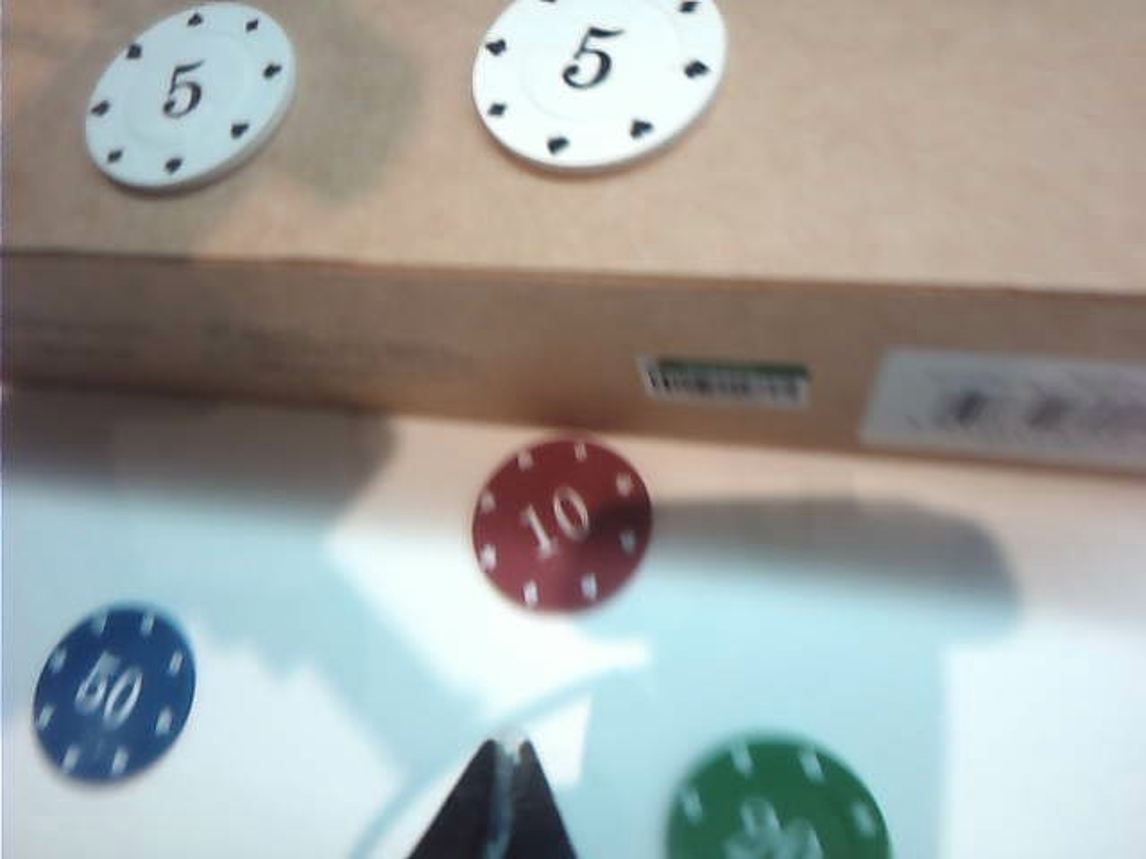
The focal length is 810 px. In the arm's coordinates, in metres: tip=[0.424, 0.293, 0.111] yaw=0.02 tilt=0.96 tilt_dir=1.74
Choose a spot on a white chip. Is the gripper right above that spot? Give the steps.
White chip: at (586, 85)
Where the gripper would land: (611, 752)
Offset right in the image ≈ 0.010 m (as if seen from straight overhead; perspective puts the point's pixel left of the landing spot)
Offset up in the image ≈ 0.092 m
Image right, in the arm's axes = (cos(yaw), sin(yaw)) = (cos(0.02), sin(0.02)) = (1.000, 0.020)
Image up, in the arm's axes = (-sin(yaw), cos(yaw)) = (-0.020, 1.000)
Move = offset right * image right + offset up * image up = 0.010 * (1.000, 0.020) + 0.092 * (-0.020, 1.000) = (0.008, 0.092) m
Target = tip + move = (0.424, 0.293) + (0.008, 0.092) = (0.432, 0.385) m
Distance to move = sqrt(0.008^2 + 0.092^2) = 0.092 m
Lined up (within 0.02 m)? 0.092 >= 0.02, so no
